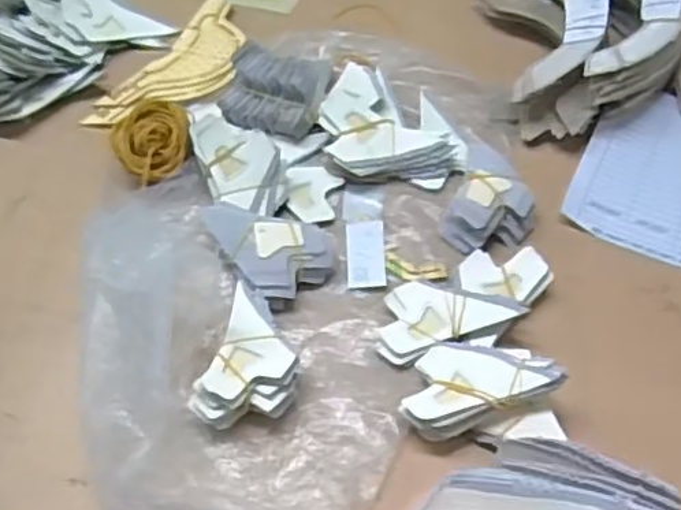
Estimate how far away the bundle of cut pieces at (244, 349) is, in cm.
45.8
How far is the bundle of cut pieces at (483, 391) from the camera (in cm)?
44.3
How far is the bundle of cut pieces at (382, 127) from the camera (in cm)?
56.5
